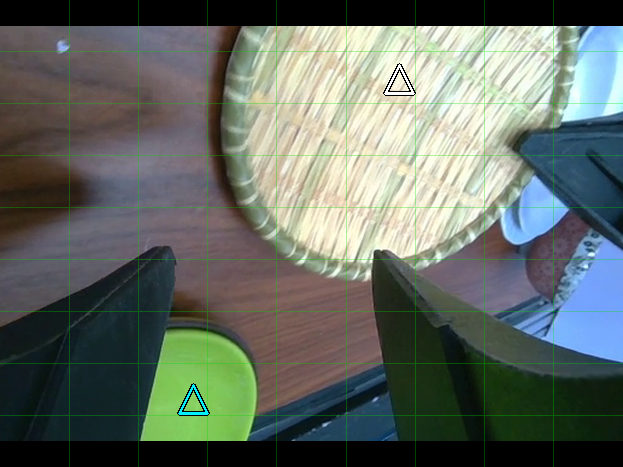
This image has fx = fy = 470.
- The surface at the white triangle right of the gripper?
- yes
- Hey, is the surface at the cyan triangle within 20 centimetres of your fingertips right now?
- yes
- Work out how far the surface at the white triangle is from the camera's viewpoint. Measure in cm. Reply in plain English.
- Roughly 20.0 centimetres.
